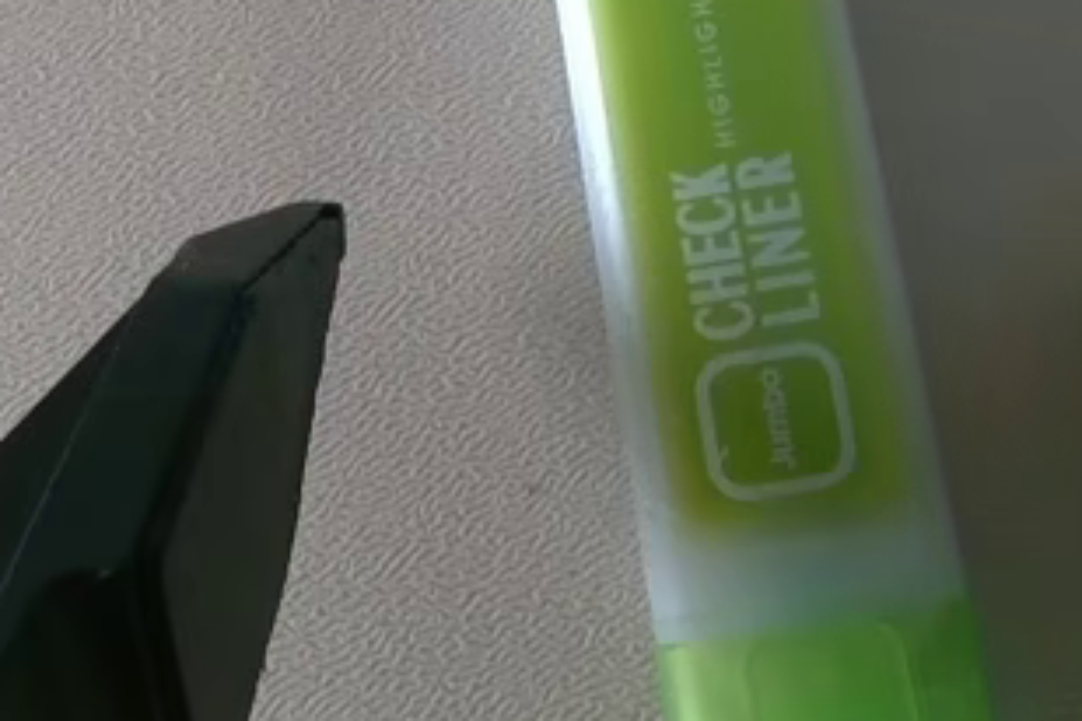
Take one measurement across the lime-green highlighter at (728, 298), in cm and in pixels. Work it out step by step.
Actual span: about 2.3 cm
Edge pixels: (608, 322), (896, 265)
Span in the image = sqrt((896 - 608)^2 + (322 - 265)^2) = 294 px
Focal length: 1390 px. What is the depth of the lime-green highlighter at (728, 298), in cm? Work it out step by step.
Depth = focal length * actual span / span in the image = 1390 * 2.3 / 294 = 10.9 cm
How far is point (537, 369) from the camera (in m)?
0.125
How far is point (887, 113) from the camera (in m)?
0.127
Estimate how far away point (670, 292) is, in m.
0.110
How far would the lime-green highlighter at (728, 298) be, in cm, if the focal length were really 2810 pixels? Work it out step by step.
Depth = focal length * actual span / span in the image = 2810 * 2.3 / 294 = 22.0 cm
